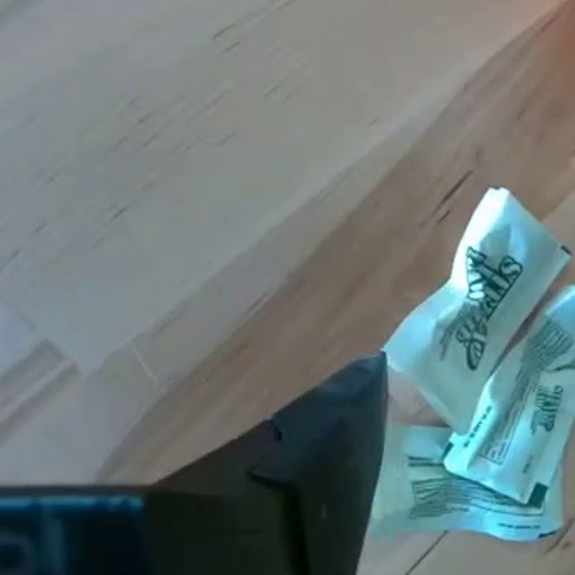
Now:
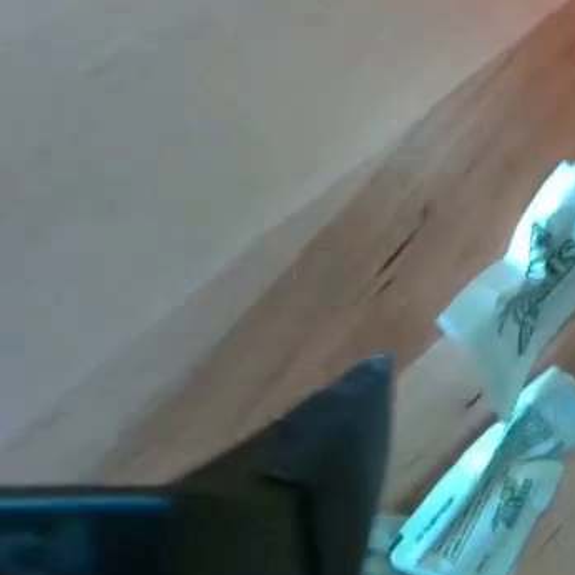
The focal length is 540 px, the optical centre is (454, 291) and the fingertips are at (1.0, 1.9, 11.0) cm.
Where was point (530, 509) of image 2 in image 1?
[565, 412]
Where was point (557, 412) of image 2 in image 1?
out of view
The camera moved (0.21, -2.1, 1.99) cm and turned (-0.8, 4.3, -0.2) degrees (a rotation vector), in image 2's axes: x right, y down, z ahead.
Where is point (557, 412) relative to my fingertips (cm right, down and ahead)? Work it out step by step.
In image 1: out of view, so can't triangulate
Depth ≈ 14.6 cm
Right of the camera = (x - centre x) · depth / focal length = (557 - 454) · 14.6 / 540 = 2.8 cm
Down from the camera = (y - centre y) · depth / focal length = (412 - 291) · 14.6 / 540 = 3.3 cm
From the fingertips = (right, down, depth) - fingertips = (2.8, 3.3, 14.6) - (1.0, 1.9, 11.0) = (1.8, 1.4, 3.6) cm
Would the fingertips close on that exact spot? no
